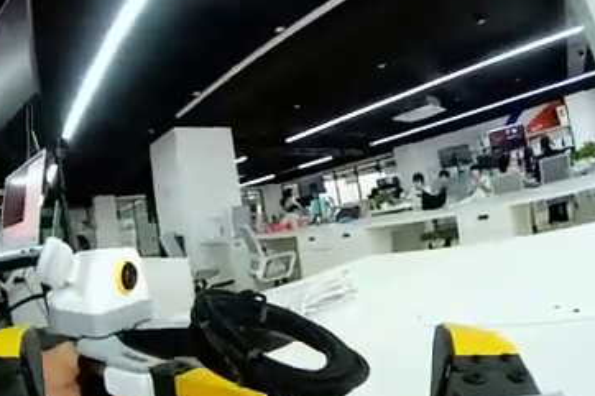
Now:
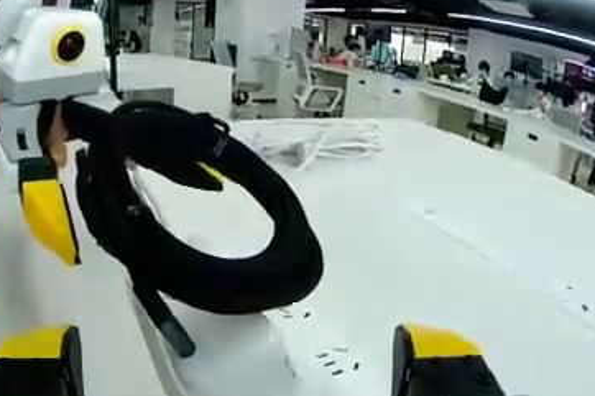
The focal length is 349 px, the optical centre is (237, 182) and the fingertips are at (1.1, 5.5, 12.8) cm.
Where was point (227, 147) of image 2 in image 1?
[268, 312]
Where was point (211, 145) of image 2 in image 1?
[258, 314]
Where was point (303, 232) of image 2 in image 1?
[346, 349]
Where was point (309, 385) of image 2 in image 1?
out of view
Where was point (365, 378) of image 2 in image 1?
out of view
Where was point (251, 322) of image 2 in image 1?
out of view
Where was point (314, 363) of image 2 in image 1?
out of view
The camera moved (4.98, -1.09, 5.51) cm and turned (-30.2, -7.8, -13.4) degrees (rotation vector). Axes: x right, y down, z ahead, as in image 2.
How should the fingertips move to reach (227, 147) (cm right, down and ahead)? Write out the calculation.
In image 1: (268, 312)
Lens distortion: small
With the camera's turn undone = (268, 312) rotated by (30.2, 7.8, 13.4) degrees = (306, 133)
Parallax in x = 306 - 227 = 79 px
Pixels from centre = 306 - 237 = 69 px
Depth = (focal length * move right - pixels from centre * move ahead) / parallax = (349 * 4.98 - 69 * 5.51) / 79 = (1738.02 - 380.19) / 79 = 1357.83 / 79 = 17.2 cm
Right of the camera = (x - centre x) * depth / focal length = (227 - 237) * 17.2 / 349 = -0.5 cm
Down from the camera = (y - centre y) * depth / focal length = (147 - 182) * 17.2 / 349 = -1.7 cm
Offset = (right, down, depth) - fingertips = (-0.5, -1.7, 17.2) - (1.1, 5.5, 12.8) = (-1.6, -7.2, 4.4) cm
Between the fingers? no
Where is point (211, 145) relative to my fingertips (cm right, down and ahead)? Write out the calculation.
In image 1: (258, 314)
Lens distortion: small
With the camera's turn undone = (258, 314) rotated by (30.2, 7.8, 13.4) degrees = (296, 132)
Parallax in x = 296 - 211 = 85 px
Pixels from centre = 296 - 237 = 59 px
Depth = (focal length * move right - pixels from centre * move ahead) / parallax = (349 * 4.98 - 59 * 5.51) / 85 = (1738.02 - 325.09) / 85 = 1412.93 / 85 = 16.6 cm
Right of the camera = (x - centre x) * depth / focal length = (211 - 237) * 16.6 / 349 = -1.2 cm
Down from the camera = (y - centre y) * depth / focal length = (145 - 182) * 16.6 / 349 = -1.8 cm
Offset = (right, down, depth) - fingertips = (-1.2, -1.8, 16.6) - (1.1, 5.5, 12.8) = (-2.3, -7.3, 3.8) cm
Between the fingers? no
